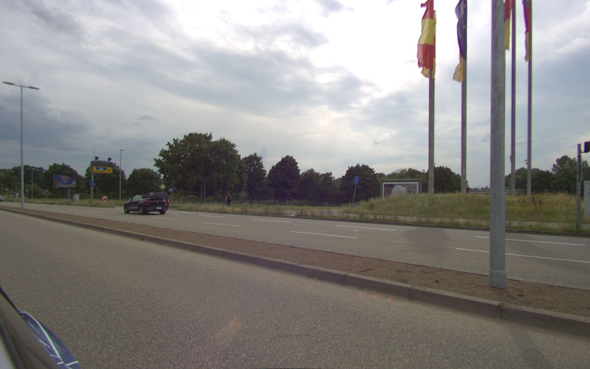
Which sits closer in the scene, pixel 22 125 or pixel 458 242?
pixel 458 242

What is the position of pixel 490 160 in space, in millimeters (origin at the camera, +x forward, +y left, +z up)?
(4103, -2684, 292)

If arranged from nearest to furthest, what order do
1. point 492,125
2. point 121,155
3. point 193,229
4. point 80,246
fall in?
1. point 492,125
2. point 80,246
3. point 193,229
4. point 121,155

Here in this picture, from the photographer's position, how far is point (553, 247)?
893cm

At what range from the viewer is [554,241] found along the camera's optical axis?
10365mm

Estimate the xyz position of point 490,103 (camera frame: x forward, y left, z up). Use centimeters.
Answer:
(410, -267, 104)

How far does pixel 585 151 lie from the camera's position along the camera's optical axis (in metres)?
12.2

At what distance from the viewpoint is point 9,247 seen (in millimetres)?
8747

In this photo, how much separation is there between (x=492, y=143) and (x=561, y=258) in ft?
16.7

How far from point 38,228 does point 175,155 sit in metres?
36.6

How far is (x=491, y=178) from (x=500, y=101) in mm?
997

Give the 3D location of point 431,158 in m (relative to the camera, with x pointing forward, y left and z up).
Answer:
(28.53, -13.11, 2.22)

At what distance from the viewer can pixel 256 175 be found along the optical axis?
2974 inches

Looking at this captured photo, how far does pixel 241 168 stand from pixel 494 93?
2397 inches

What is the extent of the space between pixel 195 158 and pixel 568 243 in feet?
152

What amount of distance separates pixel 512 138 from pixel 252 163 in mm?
54748

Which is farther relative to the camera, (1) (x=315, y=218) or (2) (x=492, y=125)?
(1) (x=315, y=218)

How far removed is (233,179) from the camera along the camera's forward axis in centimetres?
5341

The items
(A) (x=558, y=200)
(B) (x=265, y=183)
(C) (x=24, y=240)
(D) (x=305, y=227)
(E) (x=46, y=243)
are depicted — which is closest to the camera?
(E) (x=46, y=243)

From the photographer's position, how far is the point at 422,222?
52.3ft

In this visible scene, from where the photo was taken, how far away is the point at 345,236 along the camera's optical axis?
433 inches

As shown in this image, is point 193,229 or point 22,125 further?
point 22,125

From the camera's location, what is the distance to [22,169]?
25737 mm
